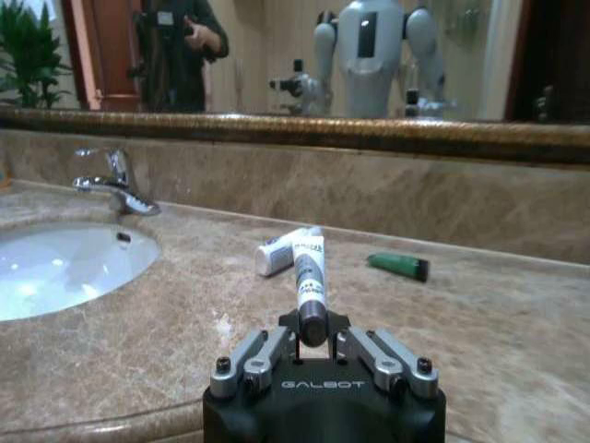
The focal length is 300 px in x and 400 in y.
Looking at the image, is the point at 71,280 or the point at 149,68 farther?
the point at 149,68

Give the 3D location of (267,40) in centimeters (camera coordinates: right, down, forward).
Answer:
(-31.0, -145.1, 307.8)

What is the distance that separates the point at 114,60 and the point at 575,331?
2803 millimetres

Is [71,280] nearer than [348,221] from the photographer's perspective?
Yes

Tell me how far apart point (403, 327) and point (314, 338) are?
0.249 meters

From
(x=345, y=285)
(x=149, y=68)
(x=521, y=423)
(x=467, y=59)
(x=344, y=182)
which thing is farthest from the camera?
(x=467, y=59)

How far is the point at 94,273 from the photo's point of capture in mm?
527

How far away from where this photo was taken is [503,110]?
1.488 metres

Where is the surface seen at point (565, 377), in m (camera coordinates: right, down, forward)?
(0.294, 0.122, 0.327)

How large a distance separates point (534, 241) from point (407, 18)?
100.2cm

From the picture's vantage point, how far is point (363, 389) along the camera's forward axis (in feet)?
0.401

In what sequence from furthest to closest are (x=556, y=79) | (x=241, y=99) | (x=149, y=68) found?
(x=241, y=99) > (x=149, y=68) > (x=556, y=79)

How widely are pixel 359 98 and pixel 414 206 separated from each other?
854 mm

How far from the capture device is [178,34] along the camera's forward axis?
62.91 inches

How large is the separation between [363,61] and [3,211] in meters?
1.269

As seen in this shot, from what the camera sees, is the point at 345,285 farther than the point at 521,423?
Yes

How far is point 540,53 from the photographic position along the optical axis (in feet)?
4.443

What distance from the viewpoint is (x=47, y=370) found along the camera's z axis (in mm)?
333

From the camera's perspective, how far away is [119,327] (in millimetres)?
392

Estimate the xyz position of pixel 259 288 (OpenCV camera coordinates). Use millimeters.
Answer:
(-60, 70, 466)

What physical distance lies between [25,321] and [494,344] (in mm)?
613

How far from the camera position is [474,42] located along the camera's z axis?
214.5 cm

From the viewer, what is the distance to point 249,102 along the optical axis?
8.997 ft
